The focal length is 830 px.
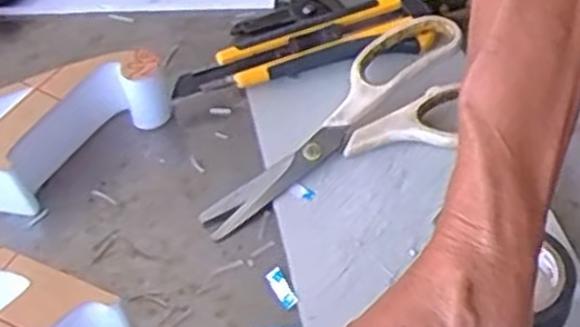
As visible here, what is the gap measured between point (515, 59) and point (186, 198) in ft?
0.733

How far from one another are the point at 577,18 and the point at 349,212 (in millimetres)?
171

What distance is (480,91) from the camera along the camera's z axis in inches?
12.29

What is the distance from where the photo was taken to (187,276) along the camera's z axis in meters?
0.434

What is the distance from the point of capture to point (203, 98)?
51.2cm

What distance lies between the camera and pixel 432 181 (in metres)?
0.452

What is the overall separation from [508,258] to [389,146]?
17.8 cm

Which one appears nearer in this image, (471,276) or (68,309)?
(471,276)

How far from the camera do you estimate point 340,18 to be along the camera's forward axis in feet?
1.707

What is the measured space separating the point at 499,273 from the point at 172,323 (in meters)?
0.185

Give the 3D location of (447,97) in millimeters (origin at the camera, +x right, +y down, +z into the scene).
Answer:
(91, -38, 478)

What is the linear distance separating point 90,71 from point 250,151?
4.19 inches

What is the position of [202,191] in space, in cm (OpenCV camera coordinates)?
(-5.0, 1.6, 47.3)

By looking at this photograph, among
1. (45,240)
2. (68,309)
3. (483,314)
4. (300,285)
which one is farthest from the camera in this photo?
(45,240)

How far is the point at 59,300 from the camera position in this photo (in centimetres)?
38.1

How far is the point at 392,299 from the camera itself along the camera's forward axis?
12.13 inches

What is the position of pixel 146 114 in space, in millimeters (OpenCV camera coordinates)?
(-88, -30, 508)

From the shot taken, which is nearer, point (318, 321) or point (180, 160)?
point (318, 321)

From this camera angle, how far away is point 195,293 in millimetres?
427

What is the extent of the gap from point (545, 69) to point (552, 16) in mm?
21

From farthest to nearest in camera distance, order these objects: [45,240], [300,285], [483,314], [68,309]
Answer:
[45,240] → [300,285] → [68,309] → [483,314]

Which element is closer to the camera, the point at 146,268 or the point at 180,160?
the point at 146,268

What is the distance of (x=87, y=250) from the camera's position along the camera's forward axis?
455 mm
